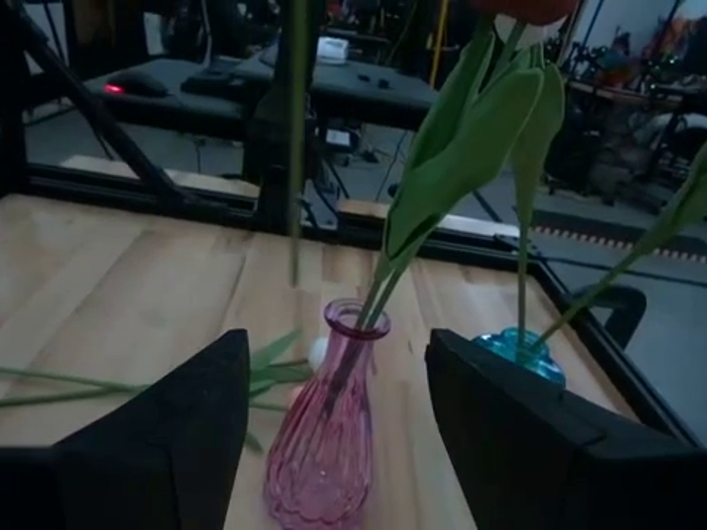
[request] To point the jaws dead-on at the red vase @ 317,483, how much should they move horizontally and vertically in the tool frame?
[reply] right 0.1 centimeters; down 16.3 centimeters
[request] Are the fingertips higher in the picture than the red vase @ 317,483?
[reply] yes
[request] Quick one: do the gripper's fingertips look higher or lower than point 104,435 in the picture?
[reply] higher
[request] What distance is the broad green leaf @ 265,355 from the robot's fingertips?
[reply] around 31.9 centimeters
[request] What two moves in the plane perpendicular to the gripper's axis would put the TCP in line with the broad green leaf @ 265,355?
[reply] left 3.9 centimeters; down 16.5 centimeters
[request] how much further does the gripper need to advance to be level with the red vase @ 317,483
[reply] around 12.3 centimeters
